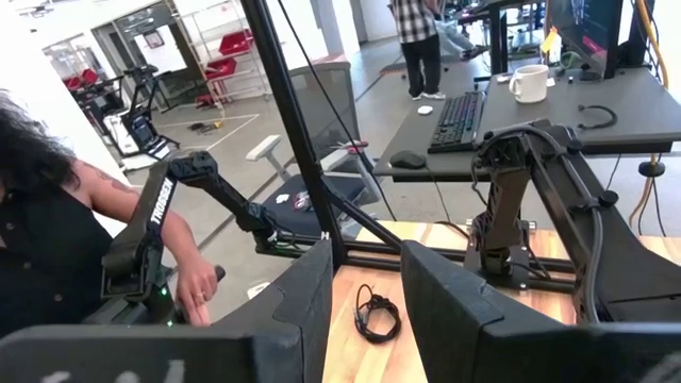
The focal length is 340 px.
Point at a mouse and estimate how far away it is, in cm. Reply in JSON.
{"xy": [405, 160], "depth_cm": 109.4}
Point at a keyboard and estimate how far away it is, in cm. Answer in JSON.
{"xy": [454, 133], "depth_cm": 113.8}
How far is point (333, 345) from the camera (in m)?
0.687
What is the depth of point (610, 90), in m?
1.007
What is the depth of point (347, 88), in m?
1.712
